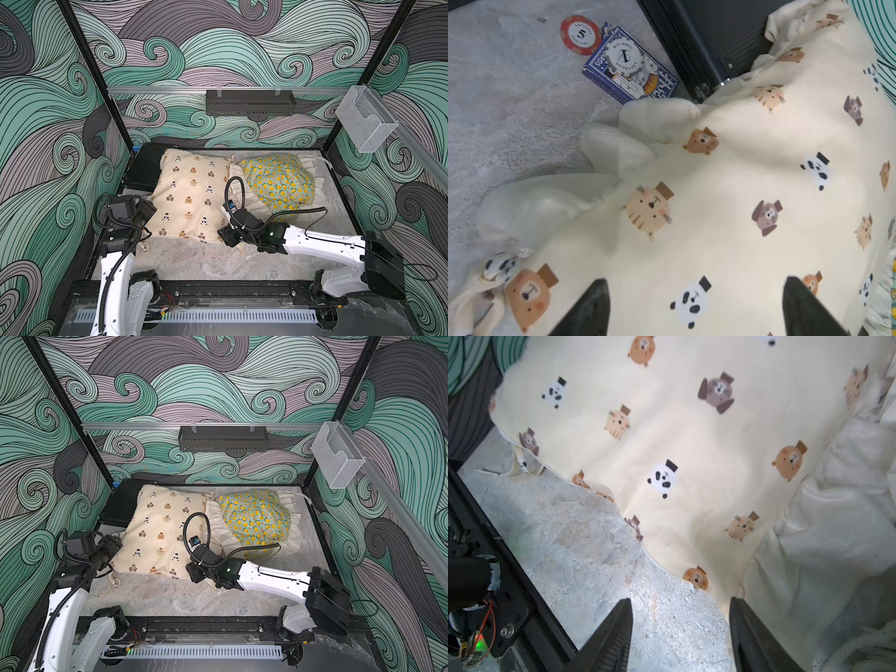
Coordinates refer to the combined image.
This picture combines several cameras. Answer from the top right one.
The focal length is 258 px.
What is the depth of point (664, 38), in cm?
30.8
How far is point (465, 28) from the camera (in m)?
0.220
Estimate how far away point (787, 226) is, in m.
0.183
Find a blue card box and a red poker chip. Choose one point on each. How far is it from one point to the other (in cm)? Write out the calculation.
Blue card box: at (640, 85), depth ≈ 27.5 cm
Red poker chip: at (580, 34), depth ≈ 26.9 cm
Offset in the image plane ≈ 7.8 cm
Depth offset = 27.5 − 26.9 = 0.6 cm
Total distance = √(offset in the image plane² + depth offset²) = √(7.8² + 0.6²) = 7.8 cm
